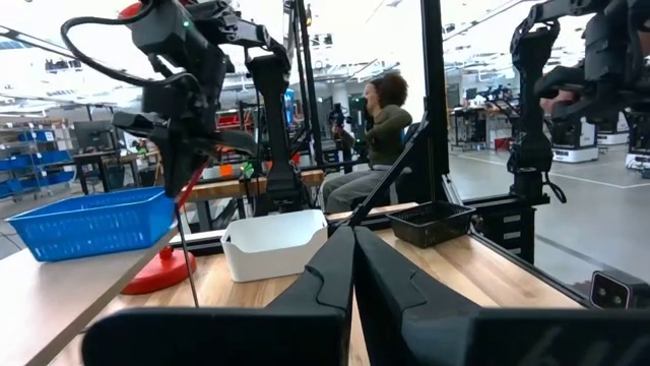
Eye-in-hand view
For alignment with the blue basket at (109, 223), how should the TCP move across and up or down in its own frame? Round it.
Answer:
left by 11 inches and down by 5 inches
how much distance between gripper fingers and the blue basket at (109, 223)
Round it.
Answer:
15 inches
